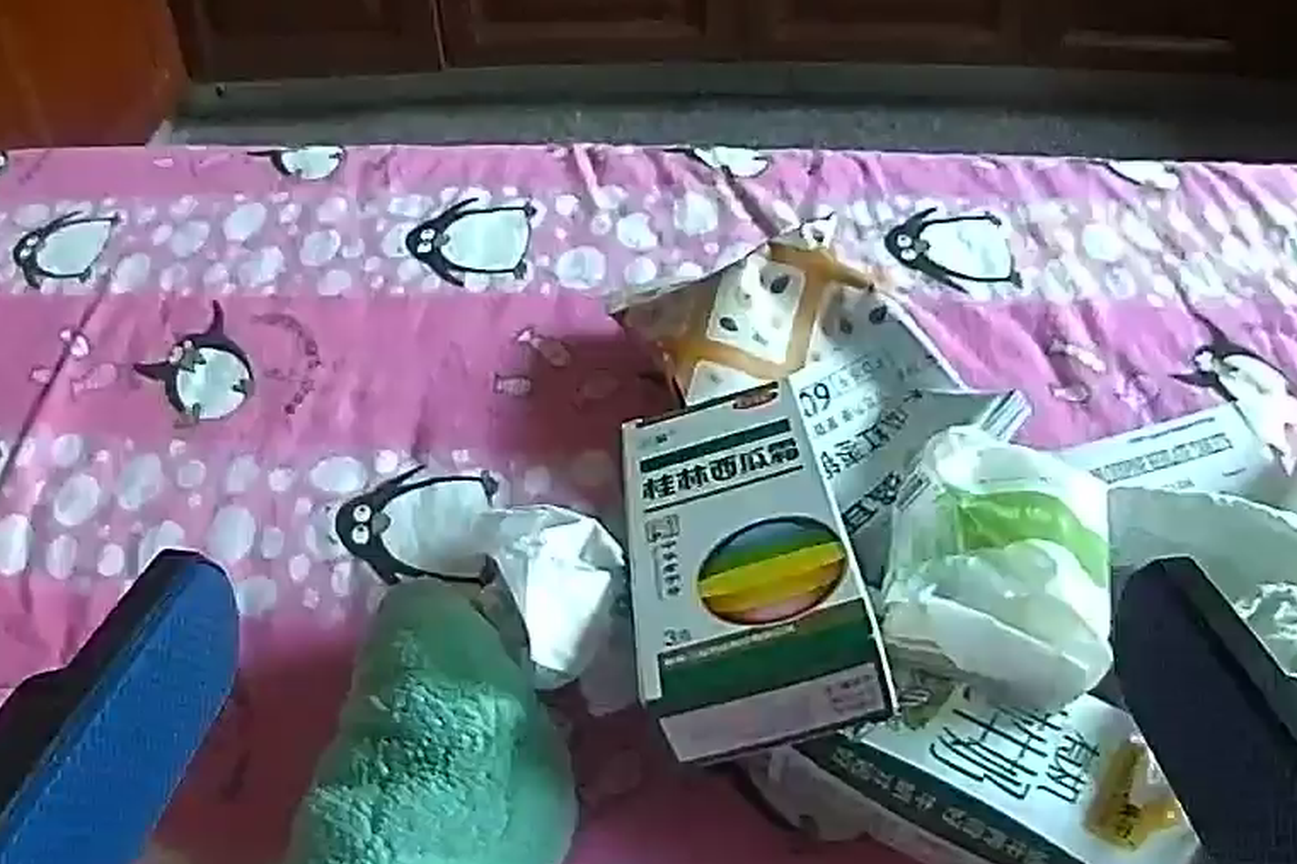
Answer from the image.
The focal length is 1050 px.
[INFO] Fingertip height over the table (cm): 15
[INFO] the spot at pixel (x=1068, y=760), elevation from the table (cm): 4
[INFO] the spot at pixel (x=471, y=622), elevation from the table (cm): 5
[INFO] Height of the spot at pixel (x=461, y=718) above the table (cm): 5
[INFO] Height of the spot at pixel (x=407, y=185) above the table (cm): 0
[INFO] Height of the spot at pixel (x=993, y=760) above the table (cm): 4
